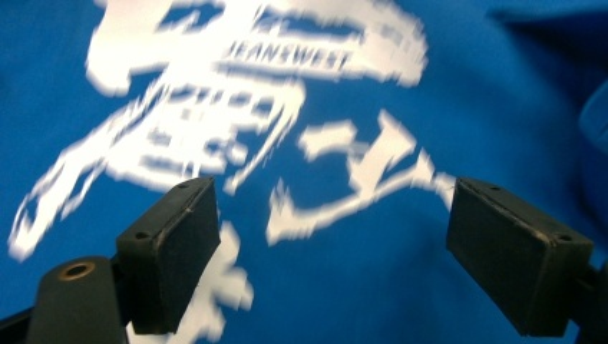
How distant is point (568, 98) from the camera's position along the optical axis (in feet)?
0.430

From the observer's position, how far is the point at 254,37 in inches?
5.56

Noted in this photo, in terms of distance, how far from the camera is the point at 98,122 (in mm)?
127

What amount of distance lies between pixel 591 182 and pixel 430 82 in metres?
0.069

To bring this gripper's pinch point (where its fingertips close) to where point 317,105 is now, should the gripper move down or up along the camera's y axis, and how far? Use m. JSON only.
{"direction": "up", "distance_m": 0.034}

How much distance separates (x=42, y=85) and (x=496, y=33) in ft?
0.663

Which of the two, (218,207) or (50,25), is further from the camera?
(50,25)

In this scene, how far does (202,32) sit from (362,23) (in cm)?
7.3

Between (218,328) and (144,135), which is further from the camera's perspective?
(144,135)

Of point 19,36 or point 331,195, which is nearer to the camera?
point 331,195

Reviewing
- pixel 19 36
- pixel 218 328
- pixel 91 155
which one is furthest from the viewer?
pixel 19 36

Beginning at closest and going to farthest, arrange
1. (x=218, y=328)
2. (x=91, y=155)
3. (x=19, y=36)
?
(x=218, y=328) < (x=91, y=155) < (x=19, y=36)

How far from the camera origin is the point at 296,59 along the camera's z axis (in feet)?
0.451

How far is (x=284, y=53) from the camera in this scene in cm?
13.8

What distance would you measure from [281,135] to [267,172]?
0.054 ft

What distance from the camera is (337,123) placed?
0.416ft

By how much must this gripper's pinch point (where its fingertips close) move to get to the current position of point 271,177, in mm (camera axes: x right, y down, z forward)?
(-21, -5, 7)

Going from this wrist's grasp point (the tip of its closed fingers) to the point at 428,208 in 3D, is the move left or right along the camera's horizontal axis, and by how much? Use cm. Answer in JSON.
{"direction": "right", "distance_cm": 3.7}

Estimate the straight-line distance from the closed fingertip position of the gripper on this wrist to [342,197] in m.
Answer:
0.007

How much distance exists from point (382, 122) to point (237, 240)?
0.239 ft

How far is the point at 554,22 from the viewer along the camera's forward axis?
13.6cm

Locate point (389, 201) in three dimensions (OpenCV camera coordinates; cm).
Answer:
(3.2, 1.1, 11.6)

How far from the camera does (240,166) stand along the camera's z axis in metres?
0.121

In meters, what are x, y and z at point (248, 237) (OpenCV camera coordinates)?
(-0.020, 0.023, 0.112)

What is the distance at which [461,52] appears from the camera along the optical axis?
138 mm

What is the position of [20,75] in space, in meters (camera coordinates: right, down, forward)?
(-0.123, -0.042, 0.135)

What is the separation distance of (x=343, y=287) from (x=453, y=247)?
38 millimetres
